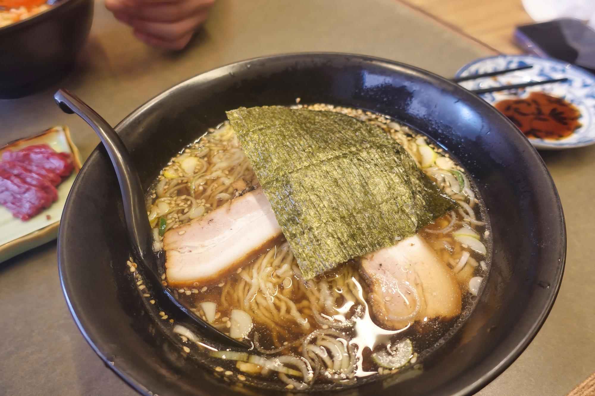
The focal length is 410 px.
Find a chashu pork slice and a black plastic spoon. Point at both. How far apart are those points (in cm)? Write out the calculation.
Chashu pork slice: pixel (220, 239), depth ~ 19.9 cm
Black plastic spoon: pixel (135, 212), depth ~ 18.9 cm
Gap across the image ~ 3.9 cm
Depth gap = 19.9 - 18.9 = 1.0 cm
Total distance = sqrt(gap across the image**2 + depth gap**2) = sqrt(3.9**2 + 1.0**2) = 4.0 cm
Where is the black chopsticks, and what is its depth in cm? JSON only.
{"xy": [505, 86], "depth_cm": 24.2}
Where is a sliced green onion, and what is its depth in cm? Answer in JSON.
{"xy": [394, 355], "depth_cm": 16.6}
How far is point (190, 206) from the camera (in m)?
0.22
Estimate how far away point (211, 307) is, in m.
0.18
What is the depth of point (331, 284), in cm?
18.8
